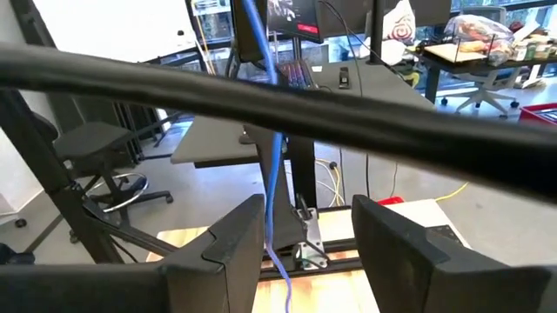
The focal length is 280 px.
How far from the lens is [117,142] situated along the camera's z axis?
1769mm

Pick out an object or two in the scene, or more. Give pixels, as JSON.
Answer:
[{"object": "thin bluish wire", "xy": [275, 156]}]

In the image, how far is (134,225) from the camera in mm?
1946

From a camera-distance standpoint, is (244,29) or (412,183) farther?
(412,183)

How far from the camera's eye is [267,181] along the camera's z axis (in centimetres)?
47.7

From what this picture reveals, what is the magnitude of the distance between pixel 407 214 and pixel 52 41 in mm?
2507

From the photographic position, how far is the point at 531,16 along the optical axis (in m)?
3.010

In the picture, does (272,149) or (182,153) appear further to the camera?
(182,153)

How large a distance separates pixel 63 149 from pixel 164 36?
139.0cm

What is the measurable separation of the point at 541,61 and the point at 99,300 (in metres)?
2.378

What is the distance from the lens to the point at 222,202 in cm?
206.1

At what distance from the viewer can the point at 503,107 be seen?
8.938 ft

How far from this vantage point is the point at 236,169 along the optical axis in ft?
8.009

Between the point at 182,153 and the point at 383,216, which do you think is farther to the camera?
the point at 182,153

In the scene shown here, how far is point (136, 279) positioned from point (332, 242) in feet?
2.180

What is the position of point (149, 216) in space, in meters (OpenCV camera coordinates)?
(-0.968, 0.422, 2.016)

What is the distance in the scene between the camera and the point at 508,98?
283.6 centimetres

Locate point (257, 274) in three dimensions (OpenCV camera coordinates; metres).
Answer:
(-0.009, 0.038, 0.091)
